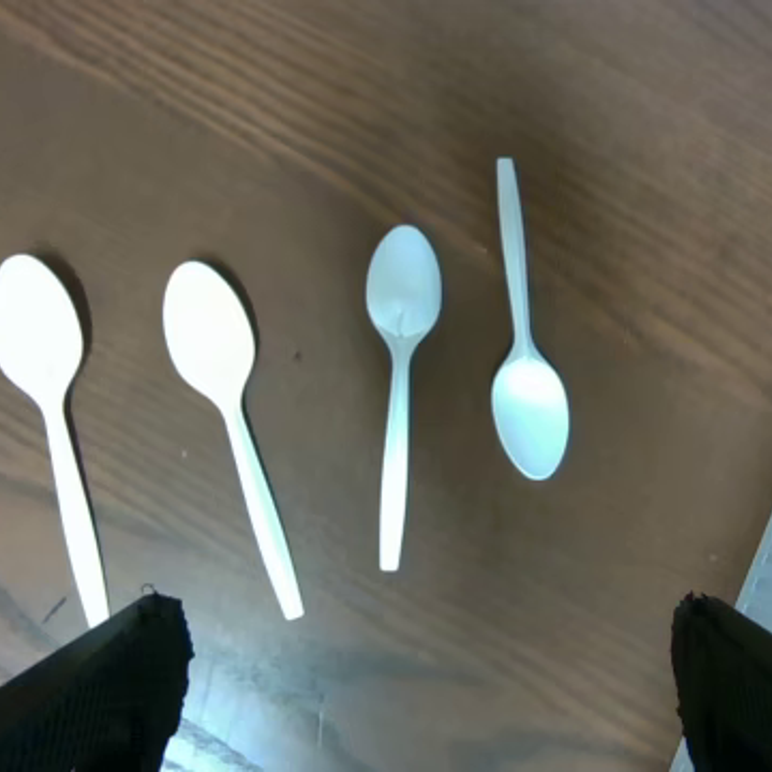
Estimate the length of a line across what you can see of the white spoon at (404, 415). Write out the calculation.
Real span: about 14.8 cm
Edges: (404, 226), (404, 524)
Span in pixels = 524 - 226 = 298 px
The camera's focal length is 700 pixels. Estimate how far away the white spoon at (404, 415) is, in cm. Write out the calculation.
Depth = focal length * real span / span in pixels = 700 * 14.8 / 298 = 34.8 cm
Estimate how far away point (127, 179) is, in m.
0.339
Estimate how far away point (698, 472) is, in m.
0.356
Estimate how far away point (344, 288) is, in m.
0.345
